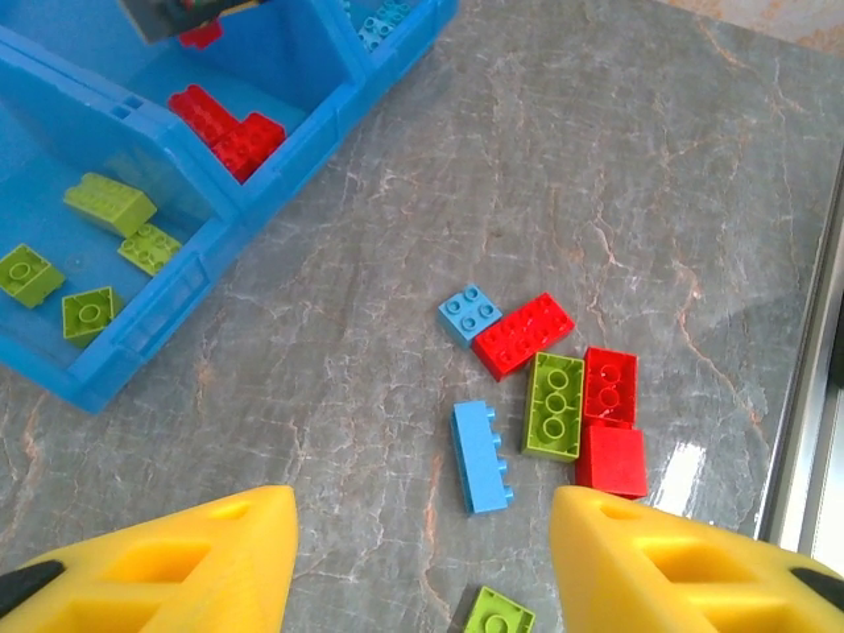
[request] Quick check: is the yellow-green lego at (110,203) on the right side of the gripper?
[reply] nope
[request] is the blue bin at (86,89) within 80 centimeters of the gripper fingertips, measured straight-line?
[reply] yep
[request] From the camera's view, does the green brick at (555,385) sit to the right or to the left of the blue bin at (86,89)?
[reply] right
